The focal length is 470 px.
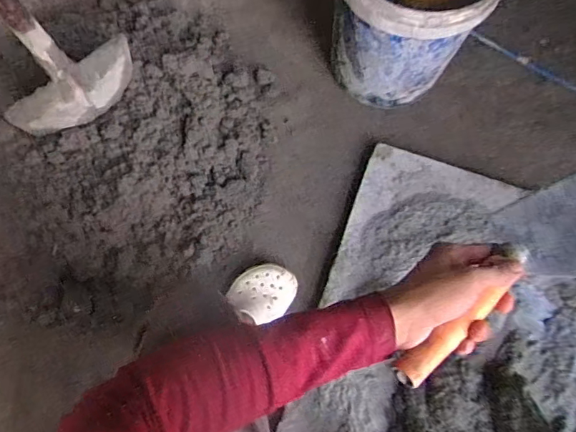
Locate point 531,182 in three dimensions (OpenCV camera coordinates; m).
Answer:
(0.513, -0.072, 1.017)

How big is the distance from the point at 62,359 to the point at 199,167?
0.442 meters

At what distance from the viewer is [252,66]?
105.0cm

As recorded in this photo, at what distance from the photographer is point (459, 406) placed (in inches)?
30.30

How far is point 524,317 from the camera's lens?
86.7 cm

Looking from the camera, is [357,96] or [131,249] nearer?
[131,249]

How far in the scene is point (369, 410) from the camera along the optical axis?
80.5 centimetres

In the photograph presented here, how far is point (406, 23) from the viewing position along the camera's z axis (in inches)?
30.51

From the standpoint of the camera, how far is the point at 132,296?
871 mm

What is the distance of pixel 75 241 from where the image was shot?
841mm

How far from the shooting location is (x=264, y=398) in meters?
0.372

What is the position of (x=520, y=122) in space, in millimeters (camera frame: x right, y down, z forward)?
(493, -198, 1020)

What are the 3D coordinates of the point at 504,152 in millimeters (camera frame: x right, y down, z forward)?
(467, -137, 1039)

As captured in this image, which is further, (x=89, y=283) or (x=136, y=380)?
(x=89, y=283)

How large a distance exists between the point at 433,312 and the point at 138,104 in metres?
0.727

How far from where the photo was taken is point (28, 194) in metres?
0.810

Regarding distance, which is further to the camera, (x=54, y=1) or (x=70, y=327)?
(x=54, y=1)

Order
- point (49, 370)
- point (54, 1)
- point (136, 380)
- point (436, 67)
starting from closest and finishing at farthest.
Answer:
point (136, 380) < point (49, 370) < point (436, 67) < point (54, 1)

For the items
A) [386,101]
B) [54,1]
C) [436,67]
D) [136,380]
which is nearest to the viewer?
[136,380]

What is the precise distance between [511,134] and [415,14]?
0.403 metres

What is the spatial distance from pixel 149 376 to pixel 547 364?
761 mm

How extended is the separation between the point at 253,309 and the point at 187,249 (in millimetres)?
180

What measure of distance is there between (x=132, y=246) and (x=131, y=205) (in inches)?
3.08
